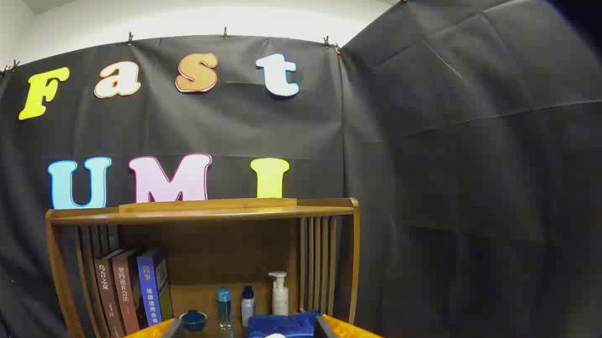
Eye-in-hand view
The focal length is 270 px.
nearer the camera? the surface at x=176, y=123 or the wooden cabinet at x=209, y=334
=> The wooden cabinet at x=209, y=334
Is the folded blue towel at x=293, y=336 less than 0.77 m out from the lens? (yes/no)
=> Yes
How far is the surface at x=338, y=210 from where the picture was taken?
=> ~0.465 m
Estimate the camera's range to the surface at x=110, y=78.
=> ~1.075 m
